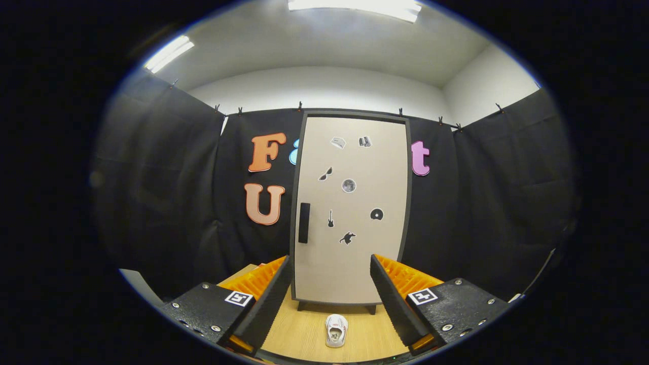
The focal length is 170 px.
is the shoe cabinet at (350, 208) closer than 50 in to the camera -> yes
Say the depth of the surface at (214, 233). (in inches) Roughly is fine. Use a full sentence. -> In camera coordinates, the surface at (214, 233) has a depth of 37 in.
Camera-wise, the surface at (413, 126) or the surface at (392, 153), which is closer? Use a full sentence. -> Looking at the surface at (413, 126) and the surface at (392, 153), what sits nearer the lens is the surface at (392, 153).
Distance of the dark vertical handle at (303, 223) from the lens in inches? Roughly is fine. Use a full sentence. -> From the lens, the dark vertical handle at (303, 223) is about 19 in away.
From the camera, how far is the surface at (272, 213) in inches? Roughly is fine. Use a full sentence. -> The distance between the lens and the surface at (272, 213) is 40 in.
